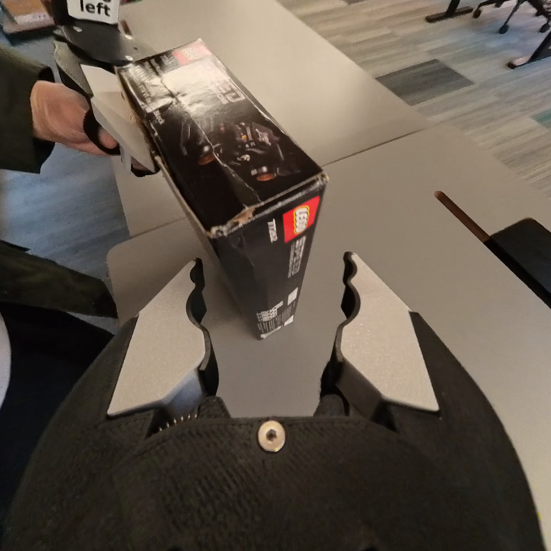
Please tell me the depth of the box at column 226, row 155 as seen from the camera.
Answer: Close to 10.9 centimetres.
Which is further off, the surface at column 510, row 91 or the surface at column 343, row 393?
Answer: The surface at column 510, row 91, I'd say.
Is distance camera to the surface at column 20, row 253 smaller than 10 centimetres?
Answer: No.
